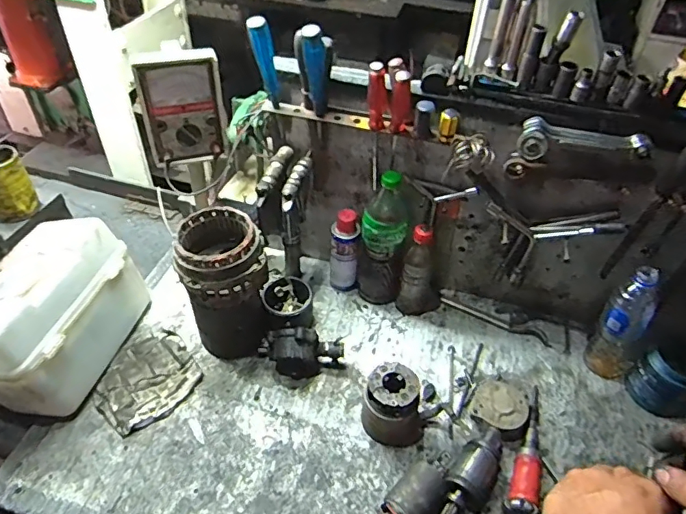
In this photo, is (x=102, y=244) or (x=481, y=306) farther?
(x=481, y=306)

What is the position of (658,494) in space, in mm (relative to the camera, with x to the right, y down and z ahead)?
(283, 213, 456)

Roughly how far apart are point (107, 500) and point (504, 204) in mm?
715

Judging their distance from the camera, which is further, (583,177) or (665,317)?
(665,317)

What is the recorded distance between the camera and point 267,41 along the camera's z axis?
67.6 cm

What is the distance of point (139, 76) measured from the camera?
73.1 cm

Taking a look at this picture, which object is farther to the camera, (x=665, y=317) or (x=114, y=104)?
(x=114, y=104)

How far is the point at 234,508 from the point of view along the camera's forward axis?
2.244 ft

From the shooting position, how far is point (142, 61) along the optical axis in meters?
0.72

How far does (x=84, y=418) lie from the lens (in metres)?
0.76

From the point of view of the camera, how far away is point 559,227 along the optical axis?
75.3 cm

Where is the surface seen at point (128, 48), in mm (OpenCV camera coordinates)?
(-487, -473, 1131)

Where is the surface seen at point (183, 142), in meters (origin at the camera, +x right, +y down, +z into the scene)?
(-0.262, -0.188, 0.821)

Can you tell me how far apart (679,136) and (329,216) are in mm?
557

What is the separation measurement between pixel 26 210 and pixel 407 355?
2.388ft

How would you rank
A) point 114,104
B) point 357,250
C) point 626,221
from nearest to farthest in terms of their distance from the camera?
point 626,221, point 357,250, point 114,104

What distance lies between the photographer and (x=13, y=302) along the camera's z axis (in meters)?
0.69

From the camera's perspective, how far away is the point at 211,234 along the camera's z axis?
78.6cm

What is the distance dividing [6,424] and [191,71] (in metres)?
0.62

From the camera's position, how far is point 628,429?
78.4cm

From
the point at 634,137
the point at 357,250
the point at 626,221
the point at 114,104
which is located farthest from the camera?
the point at 114,104

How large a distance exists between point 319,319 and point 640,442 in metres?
0.54

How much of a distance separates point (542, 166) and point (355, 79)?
0.972 feet
